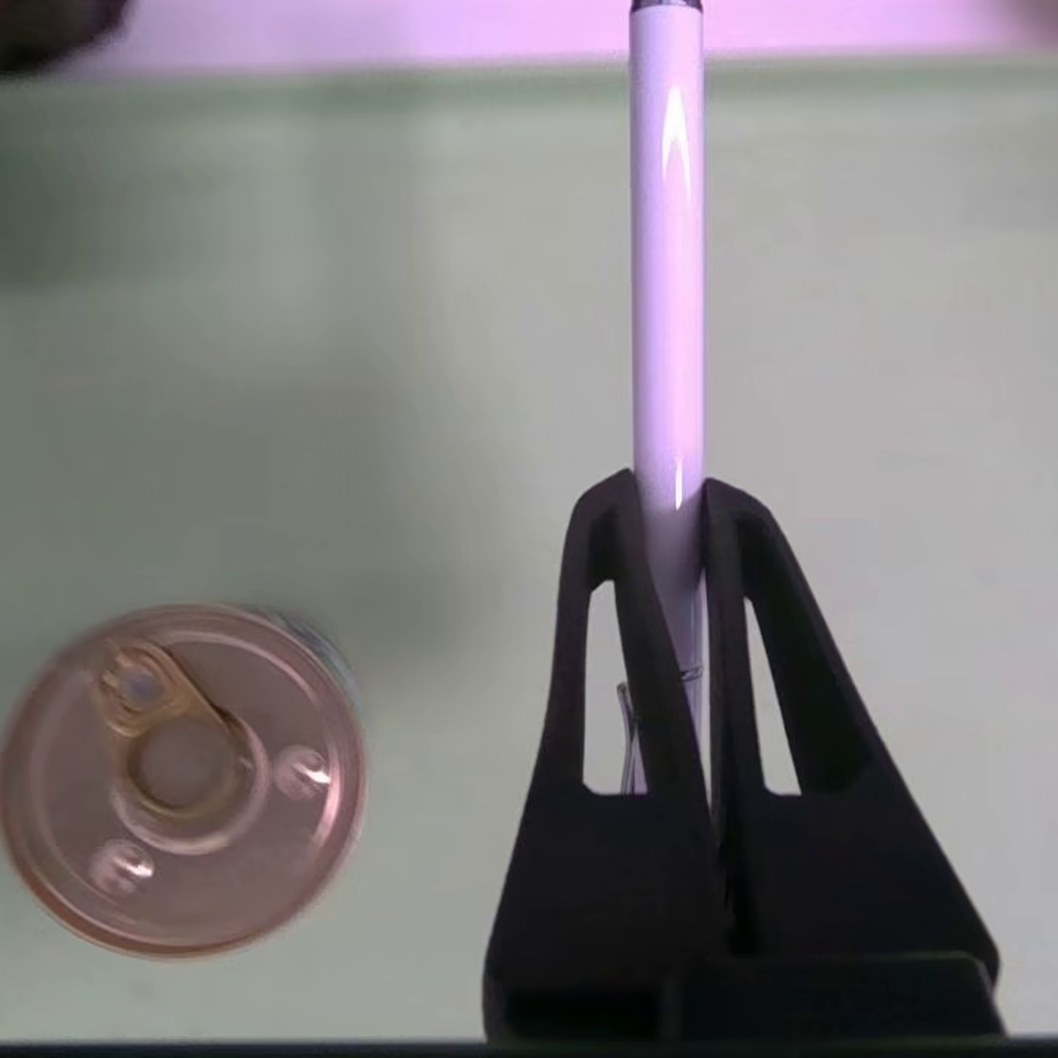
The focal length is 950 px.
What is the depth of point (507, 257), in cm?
22.5
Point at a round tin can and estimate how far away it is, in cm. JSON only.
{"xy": [181, 747], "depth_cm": 17.9}
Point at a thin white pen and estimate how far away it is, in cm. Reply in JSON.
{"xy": [678, 321], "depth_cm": 11.4}
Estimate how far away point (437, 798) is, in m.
0.221
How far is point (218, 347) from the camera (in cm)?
21.5
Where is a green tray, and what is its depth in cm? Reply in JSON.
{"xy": [227, 306], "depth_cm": 21.5}
